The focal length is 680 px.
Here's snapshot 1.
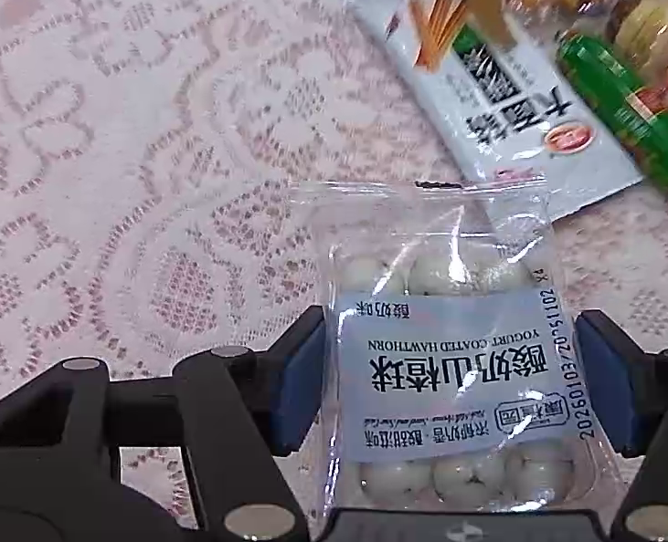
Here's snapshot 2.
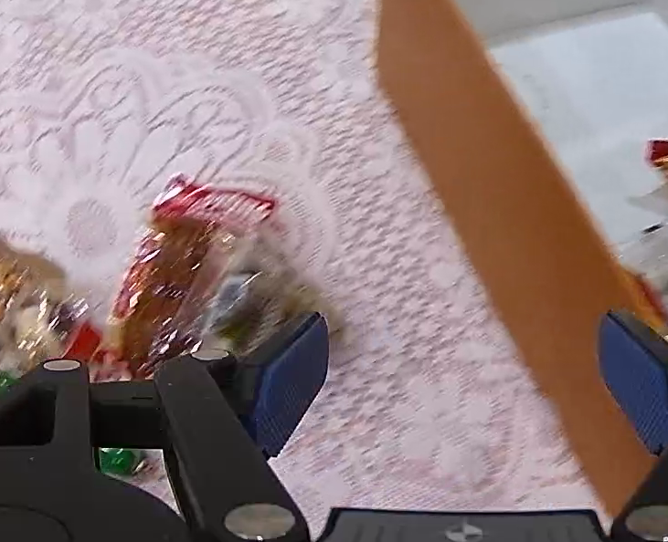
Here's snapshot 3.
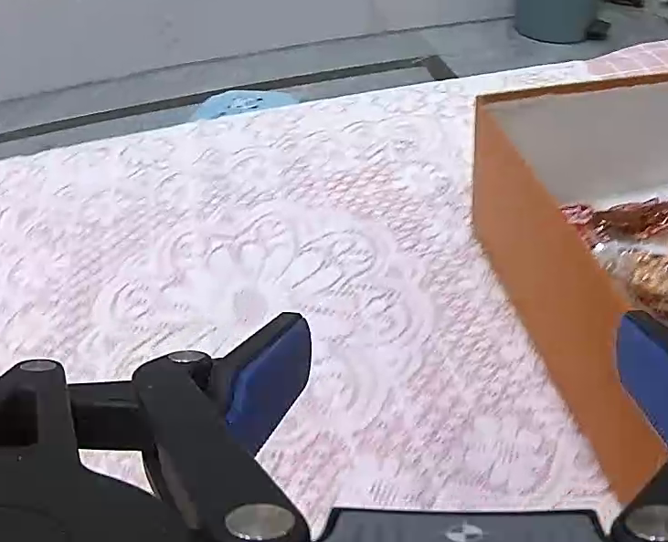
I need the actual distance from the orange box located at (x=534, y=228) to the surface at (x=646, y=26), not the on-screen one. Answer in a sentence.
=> The segment joining the orange box located at (x=534, y=228) and the surface at (x=646, y=26) has a length of 1.760 m.
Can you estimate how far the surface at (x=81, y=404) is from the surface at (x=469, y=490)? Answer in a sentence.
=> The vector from the surface at (x=469, y=490) to the surface at (x=81, y=404) has a length of 0.294 m.
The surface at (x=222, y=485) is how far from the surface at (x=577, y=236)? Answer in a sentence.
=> The surface at (x=577, y=236) and the surface at (x=222, y=485) are 0.294 m apart.
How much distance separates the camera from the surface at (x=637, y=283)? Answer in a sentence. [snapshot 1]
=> The range from the camera to the surface at (x=637, y=283) is 0.222 m.
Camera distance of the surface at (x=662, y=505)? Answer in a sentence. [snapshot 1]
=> The camera is separated from the surface at (x=662, y=505) by 0.063 m.
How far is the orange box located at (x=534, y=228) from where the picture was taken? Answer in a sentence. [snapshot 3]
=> The distance from the camera to the orange box located at (x=534, y=228) is 0.390 m.
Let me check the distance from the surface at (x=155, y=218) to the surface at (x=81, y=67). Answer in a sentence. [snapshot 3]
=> The estimated distance from the surface at (x=81, y=67) to the surface at (x=155, y=218) is 1.348 m.
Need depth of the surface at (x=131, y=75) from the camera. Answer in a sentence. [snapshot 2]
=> The camera is separated from the surface at (x=131, y=75) by 0.383 m.
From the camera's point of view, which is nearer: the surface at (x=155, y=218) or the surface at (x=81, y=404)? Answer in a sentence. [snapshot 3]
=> Of the surface at (x=155, y=218) and the surface at (x=81, y=404), the camera is closer to the surface at (x=81, y=404).
